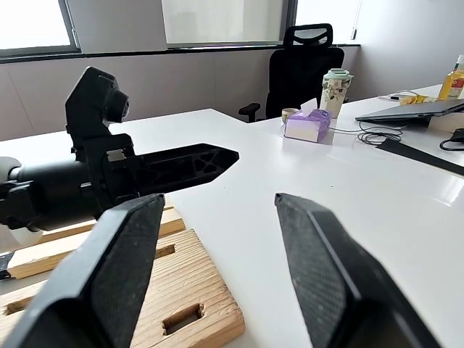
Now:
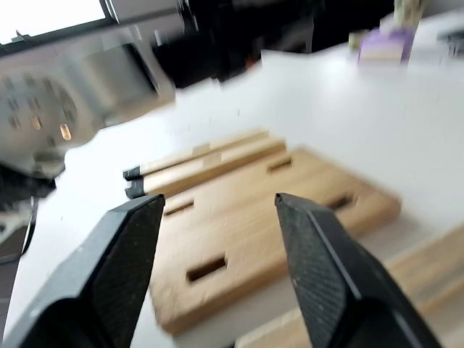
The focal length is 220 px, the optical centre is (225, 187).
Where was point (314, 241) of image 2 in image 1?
on the gripper
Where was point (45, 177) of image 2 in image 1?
out of view
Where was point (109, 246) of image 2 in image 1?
on the gripper
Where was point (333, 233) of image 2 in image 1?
on the gripper
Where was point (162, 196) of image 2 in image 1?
on the gripper
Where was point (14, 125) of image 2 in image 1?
out of view
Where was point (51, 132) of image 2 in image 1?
out of view
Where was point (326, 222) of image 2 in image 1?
on the gripper
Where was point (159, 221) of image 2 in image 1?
on the gripper
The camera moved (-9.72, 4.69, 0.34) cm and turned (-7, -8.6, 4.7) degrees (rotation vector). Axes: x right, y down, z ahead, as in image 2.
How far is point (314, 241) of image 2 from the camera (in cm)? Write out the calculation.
Match in image 1: it moves with the camera, so can't triangulate
Estimated depth ≈ 6.6 cm
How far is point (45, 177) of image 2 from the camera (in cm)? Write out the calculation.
Match in image 1: out of view, so can't triangulate
Estimated depth ≈ 17.2 cm
